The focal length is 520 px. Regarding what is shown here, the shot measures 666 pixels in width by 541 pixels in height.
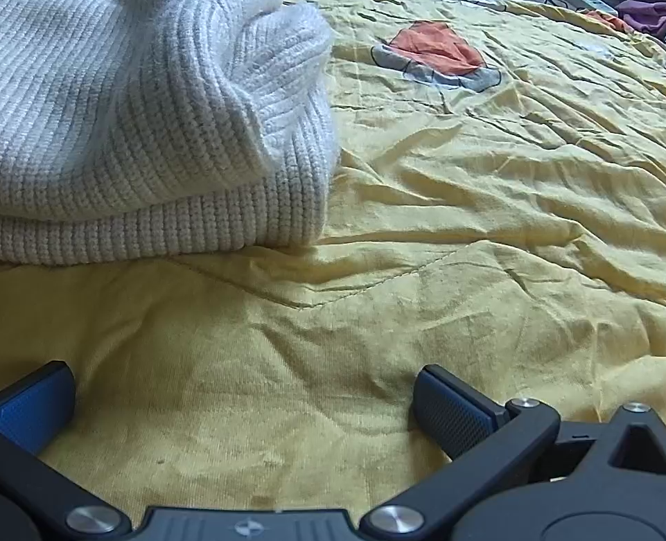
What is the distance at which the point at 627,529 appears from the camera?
0.177 feet

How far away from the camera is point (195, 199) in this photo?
169 mm

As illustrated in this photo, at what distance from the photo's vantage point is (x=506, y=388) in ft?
0.493

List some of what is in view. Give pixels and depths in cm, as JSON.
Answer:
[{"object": "knit sweater", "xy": [73, 109], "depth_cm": 16.6}, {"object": "yellow quilt", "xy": [495, 215], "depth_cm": 22.0}]

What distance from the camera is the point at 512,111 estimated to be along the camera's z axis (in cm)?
32.6

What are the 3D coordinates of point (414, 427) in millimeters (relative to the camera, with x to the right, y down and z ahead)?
(24, 44, 141)

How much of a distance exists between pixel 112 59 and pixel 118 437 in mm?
150

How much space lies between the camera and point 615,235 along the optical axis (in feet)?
0.736

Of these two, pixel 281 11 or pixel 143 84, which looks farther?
pixel 281 11

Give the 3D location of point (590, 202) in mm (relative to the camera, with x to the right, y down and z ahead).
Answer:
(133, -32, 239)

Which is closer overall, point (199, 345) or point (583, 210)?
point (199, 345)

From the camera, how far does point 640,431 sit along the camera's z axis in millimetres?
83

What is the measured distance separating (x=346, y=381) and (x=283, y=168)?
7.6 cm

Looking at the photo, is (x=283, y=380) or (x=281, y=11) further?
(x=281, y=11)

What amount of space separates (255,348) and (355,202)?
89 mm

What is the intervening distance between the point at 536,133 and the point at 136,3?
245mm

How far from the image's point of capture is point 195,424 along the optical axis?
0.434ft

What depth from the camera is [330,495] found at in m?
0.121
